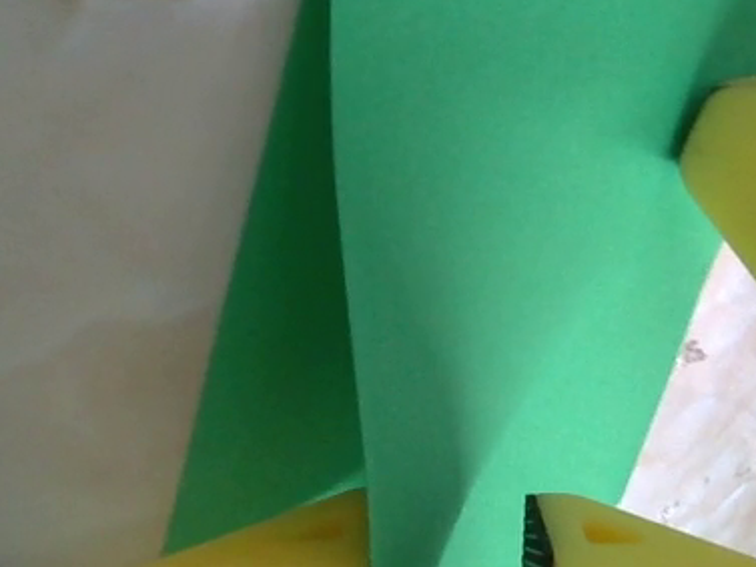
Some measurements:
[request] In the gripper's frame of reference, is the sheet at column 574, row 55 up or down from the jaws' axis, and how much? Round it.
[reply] 0.05 m up
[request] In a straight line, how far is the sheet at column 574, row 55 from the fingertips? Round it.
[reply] 0.06 m
